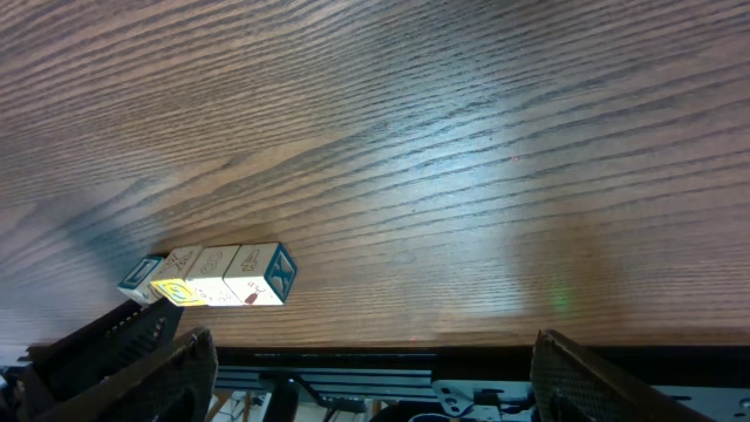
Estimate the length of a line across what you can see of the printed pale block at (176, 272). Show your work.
Physical size ≈ 4.0 cm
Edge pixels: (176, 249), (178, 305)
Size in pixels = √((178 − 176)² + (305 − 249)²) = 56 px
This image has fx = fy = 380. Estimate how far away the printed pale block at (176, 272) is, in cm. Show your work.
Distance from the camera = focal length × physical size / size in pixels = 380 × 4.0 / 56 = 27.1 cm
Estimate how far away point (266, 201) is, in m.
0.227
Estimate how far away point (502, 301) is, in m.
0.250
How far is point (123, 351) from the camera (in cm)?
25.9
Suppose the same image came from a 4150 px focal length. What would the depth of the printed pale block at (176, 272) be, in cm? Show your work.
Distance from the camera = focal length × physical size / size in pixels = 4150 × 4.0 / 56 = 296.4 cm
